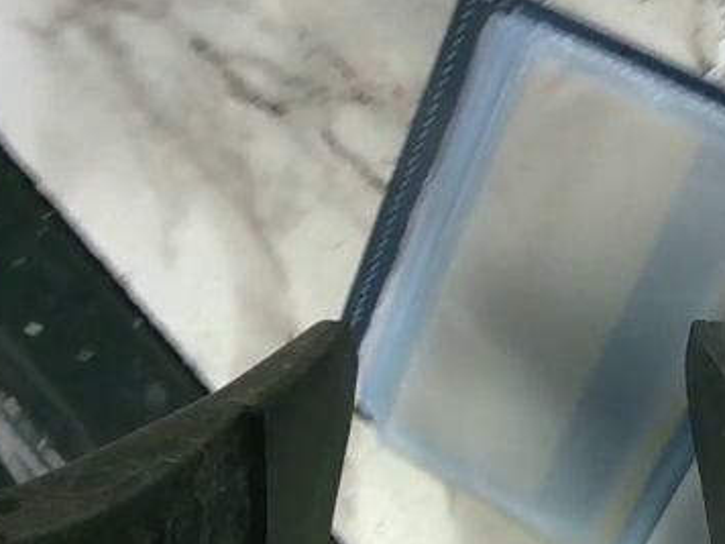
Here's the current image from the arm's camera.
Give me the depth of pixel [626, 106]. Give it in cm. Approx. 16.6 cm
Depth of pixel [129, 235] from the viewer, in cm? Approx. 24.6 cm
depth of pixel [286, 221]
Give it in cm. Approx. 21.8 cm
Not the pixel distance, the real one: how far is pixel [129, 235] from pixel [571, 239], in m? Approx. 0.121 m
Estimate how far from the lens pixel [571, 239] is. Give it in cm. Approx. 17.9 cm
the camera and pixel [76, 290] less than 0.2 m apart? No
